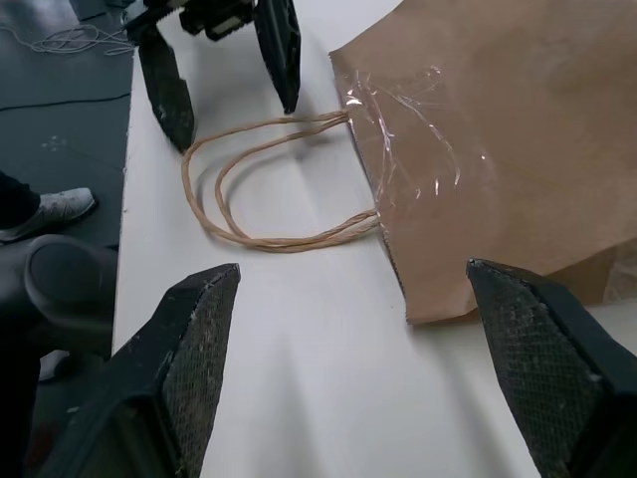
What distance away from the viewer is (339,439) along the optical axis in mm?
144

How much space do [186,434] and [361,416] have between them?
0.325 ft

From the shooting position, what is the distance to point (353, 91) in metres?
0.24

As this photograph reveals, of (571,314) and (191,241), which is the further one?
(191,241)

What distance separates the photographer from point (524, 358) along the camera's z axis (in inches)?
2.98

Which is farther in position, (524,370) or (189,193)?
(189,193)

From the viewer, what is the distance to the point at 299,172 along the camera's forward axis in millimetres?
222

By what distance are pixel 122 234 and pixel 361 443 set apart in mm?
151

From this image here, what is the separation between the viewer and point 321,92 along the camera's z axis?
0.857ft

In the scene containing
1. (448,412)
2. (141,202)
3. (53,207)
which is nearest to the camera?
(448,412)

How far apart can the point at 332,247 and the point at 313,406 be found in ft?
0.24

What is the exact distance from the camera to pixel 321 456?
14.1 centimetres

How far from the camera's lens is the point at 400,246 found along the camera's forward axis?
0.18 meters

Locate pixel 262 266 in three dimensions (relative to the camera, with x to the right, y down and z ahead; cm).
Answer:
(-2.5, 1.3, 18.7)

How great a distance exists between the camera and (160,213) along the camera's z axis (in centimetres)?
20.7

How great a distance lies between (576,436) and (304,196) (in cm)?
16.6

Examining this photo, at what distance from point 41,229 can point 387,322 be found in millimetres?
1148

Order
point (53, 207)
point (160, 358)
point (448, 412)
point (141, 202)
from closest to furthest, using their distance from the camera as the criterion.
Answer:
1. point (160, 358)
2. point (448, 412)
3. point (141, 202)
4. point (53, 207)

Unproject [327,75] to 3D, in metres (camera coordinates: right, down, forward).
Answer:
(0.010, -0.114, 0.271)

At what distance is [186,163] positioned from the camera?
224mm

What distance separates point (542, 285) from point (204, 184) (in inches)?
7.14

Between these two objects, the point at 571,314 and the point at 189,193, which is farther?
the point at 189,193

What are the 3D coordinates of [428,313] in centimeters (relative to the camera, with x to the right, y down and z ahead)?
(4.8, 3.1, 16.4)
